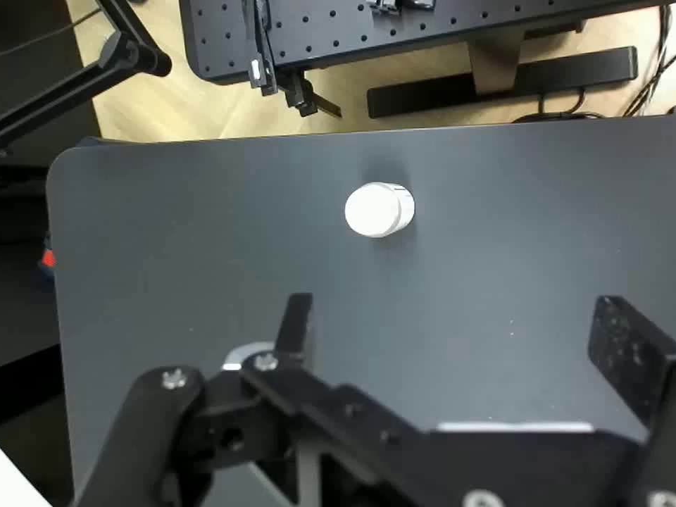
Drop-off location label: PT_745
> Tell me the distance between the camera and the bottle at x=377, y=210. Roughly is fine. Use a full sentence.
Relative to the camera, the bottle at x=377, y=210 sits at a depth of 45 cm.
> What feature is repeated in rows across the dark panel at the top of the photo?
Holes
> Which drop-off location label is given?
PT_745
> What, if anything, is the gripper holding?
The gripper is not holding anything.
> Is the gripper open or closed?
It is open
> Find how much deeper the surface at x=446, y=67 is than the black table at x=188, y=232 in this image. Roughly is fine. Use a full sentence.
In this image, the surface at x=446, y=67 is behind the black table at x=188, y=232 by roughly 60 cm.
